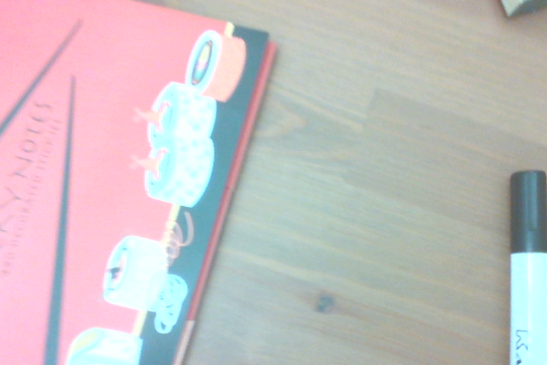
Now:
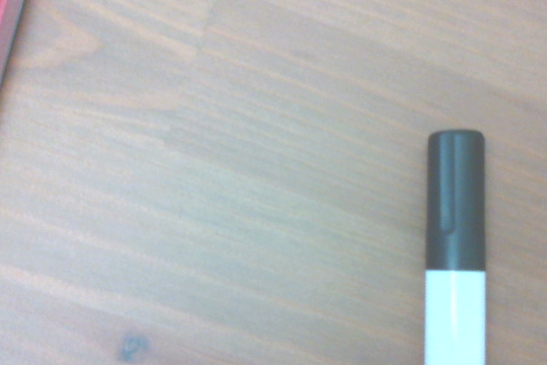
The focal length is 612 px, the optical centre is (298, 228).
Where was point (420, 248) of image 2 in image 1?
[501, 241]
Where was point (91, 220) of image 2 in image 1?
[300, 226]
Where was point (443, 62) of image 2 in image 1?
[510, 129]
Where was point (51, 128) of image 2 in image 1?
[276, 171]
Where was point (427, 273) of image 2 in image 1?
[512, 255]
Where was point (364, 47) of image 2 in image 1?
[462, 121]
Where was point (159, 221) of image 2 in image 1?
[340, 226]
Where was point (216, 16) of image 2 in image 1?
[372, 104]
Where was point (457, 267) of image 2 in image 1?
[532, 251]
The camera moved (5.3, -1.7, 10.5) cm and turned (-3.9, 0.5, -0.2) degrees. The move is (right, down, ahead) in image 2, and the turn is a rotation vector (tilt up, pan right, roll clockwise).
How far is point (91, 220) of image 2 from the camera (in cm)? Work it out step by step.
Match in image 1: (300, 226)
Lens distortion: small
Without the rotation = (300, 226) rotated by (3.9, -0.5, 0.2) degrees = (295, 184)
Disparity in x = 295 - 91 = 204 px
Pixels from centre = 295 - 298 = -3 px
Depth = (focal length × move right - pixels from centre × move ahead) / disparity = (612 × 5.3 - (-3) × 10.5) / 204 = (3243.6 - (-31.5)) / 204 = 3275.1 / 204 = 16.1 cm
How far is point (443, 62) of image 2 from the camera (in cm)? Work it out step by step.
Match in image 1: (510, 129)
Lens distortion: small
Without the rotation = (510, 129) rotated by (3.9, -0.5, 0.2) degrees = (507, 87)
Disparity in x = 507 - 443 = 64 px
Pixels from centre = 507 - 298 = 209 px
Depth = (focal length × move right - pixels from centre × move ahead) / disparity = (612 × 5.3 - 209 × 10.5) / 64 = (3243.6 - 2194.5) / 64 = 1049.1 / 64 = 16.4 cm
